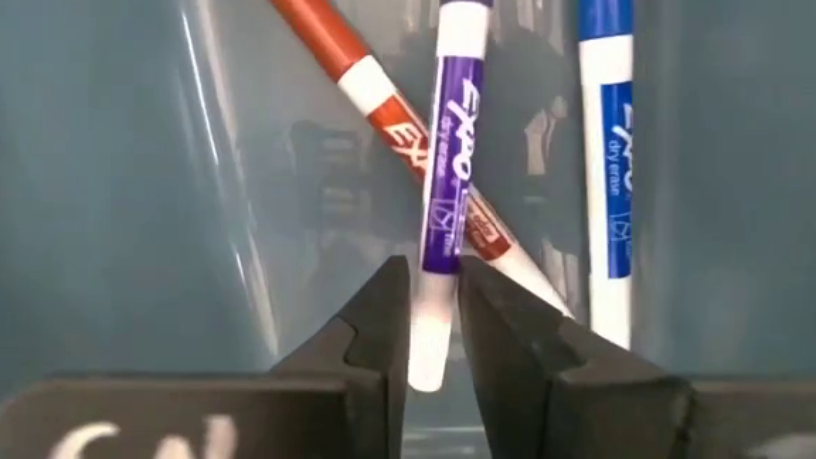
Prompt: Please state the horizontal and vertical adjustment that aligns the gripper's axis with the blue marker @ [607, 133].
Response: 4.3 cm right and 3.2 cm up.

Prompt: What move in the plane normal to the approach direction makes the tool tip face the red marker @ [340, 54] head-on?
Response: 2.0 cm left and 5.0 cm up.

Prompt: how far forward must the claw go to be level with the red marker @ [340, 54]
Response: 2.0 cm.

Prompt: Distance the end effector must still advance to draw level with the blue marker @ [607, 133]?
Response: 1.2 cm.

